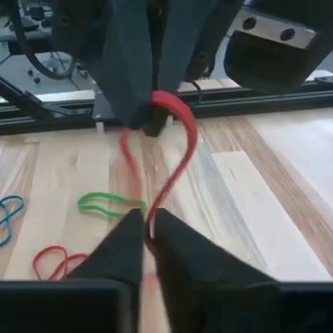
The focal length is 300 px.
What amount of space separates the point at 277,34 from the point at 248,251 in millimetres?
180

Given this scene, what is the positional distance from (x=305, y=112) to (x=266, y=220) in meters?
0.273

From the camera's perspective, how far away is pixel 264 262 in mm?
260

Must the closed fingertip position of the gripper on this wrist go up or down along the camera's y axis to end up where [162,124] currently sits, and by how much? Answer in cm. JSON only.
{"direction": "up", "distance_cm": 3.1}

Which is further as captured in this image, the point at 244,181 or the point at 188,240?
the point at 244,181

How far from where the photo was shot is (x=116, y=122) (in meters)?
0.462

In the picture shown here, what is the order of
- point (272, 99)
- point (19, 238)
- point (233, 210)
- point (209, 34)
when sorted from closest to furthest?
point (209, 34), point (19, 238), point (233, 210), point (272, 99)

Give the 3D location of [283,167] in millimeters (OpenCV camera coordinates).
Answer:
(134, 2, 376)

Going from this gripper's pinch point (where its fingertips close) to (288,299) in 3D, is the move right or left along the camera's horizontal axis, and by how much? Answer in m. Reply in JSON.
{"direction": "right", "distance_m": 0.021}

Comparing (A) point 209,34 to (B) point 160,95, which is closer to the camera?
(B) point 160,95

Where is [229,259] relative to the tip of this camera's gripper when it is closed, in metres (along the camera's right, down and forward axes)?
(0.021, 0.002, -0.038)

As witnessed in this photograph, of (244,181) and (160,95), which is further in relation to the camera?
(244,181)

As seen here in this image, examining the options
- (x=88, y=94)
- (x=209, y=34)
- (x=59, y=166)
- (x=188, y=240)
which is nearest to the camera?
(x=188, y=240)

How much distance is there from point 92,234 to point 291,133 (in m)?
0.314

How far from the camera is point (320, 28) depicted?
0.150m

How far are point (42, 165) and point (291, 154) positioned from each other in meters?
0.320

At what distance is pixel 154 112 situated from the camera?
3.20 inches

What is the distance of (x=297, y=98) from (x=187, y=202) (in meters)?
0.300

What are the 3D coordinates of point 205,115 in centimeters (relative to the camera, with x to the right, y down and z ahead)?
(6.0, -8.1, 49.3)

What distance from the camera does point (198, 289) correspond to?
64mm

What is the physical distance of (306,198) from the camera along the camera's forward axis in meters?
0.330

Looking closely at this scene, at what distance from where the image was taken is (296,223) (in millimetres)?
300

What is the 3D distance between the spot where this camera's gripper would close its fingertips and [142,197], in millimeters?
219

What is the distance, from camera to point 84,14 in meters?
0.120

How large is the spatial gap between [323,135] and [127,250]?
17.04 inches

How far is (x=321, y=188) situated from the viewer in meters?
0.343

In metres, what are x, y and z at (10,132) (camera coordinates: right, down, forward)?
(-0.250, -0.055, 0.452)
